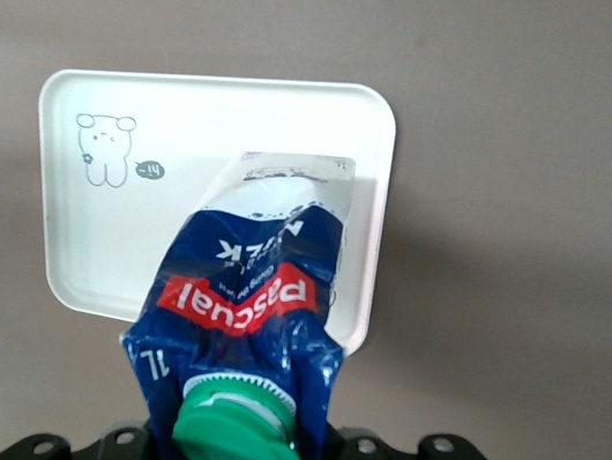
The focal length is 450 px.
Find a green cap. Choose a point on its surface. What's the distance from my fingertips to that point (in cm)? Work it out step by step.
Where the fingertips would meet: at (241, 405), depth ≈ 16.4 cm
Green cap: at (233, 431), depth ≈ 10.7 cm
Ahead = object depth − fingertip depth = 10.7 − 16.4 = -5.7 cm
Right of the fingertips ≈ 0.2 cm
Down from the fingertips ≈ -1.4 cm
Distance = √(ahead² + right² + down²) = √((-5.7)² + 0.2² + (-1.4)²) = 5.9 cm
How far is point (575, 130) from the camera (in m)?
0.303
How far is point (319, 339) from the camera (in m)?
0.113
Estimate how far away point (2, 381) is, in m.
0.498
